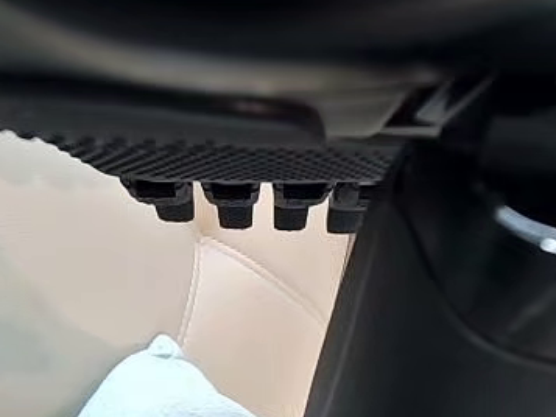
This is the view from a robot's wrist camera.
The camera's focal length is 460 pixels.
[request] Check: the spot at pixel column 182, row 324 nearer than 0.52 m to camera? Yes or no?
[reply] Yes
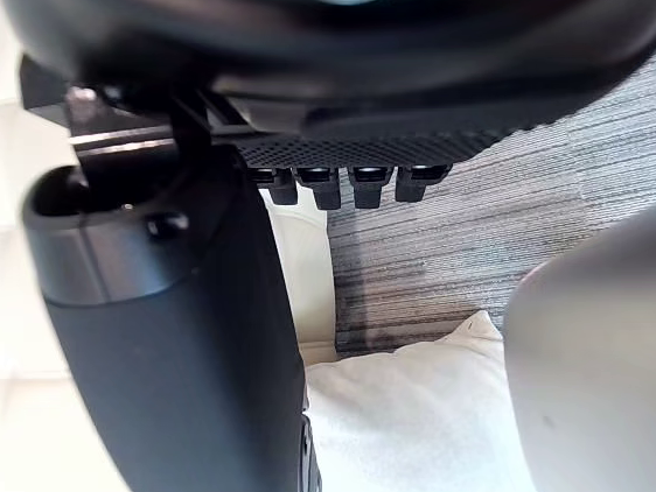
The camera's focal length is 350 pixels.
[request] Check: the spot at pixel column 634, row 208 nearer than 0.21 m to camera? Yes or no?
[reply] No
